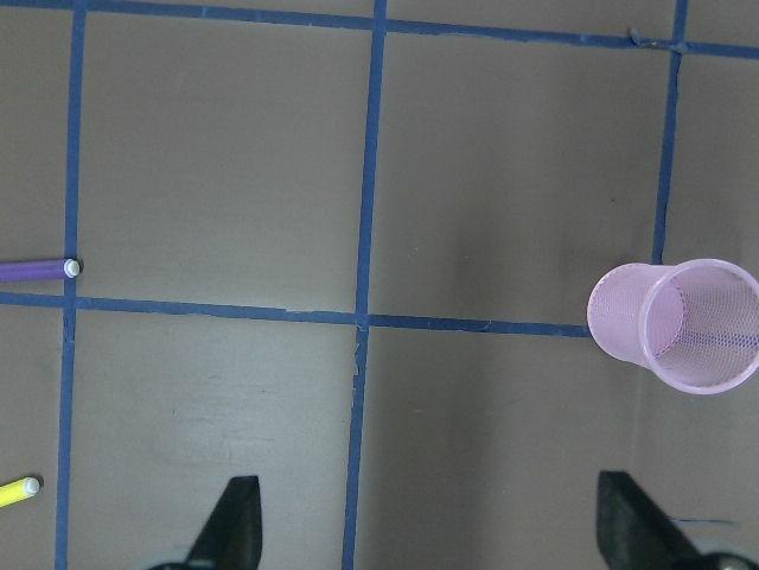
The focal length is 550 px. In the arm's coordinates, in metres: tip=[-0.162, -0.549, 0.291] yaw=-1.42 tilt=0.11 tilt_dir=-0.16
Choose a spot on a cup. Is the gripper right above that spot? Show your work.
Cup: at (676, 327)
Going straight down, the gripper lands at: (389, 352)
Gap right in the image ≈ 0.241 m
Gap up in the image ≈ 0.016 m
Image right, in the arm's axes = (cos(yaw), sin(yaw)) = (cos(-1.42), sin(-1.42)) = (0.150, -0.989)
Image up, in the arm's axes = (-sin(yaw), cos(yaw)) = (0.989, 0.150)
Move = gap right · image right + gap up · image up = 0.241 · (0.150, -0.989) + 0.016 · (0.989, 0.150) = (0.052, -0.236) m
Target = tip + move = (-0.162, -0.549) + (0.052, -0.236) = (-0.110, -0.785) m
Length of the move = √(0.052² + (-0.236)²) = 0.242 m
Lined up (within 0.02 m)? 0.242 ≥ 0.02, so no
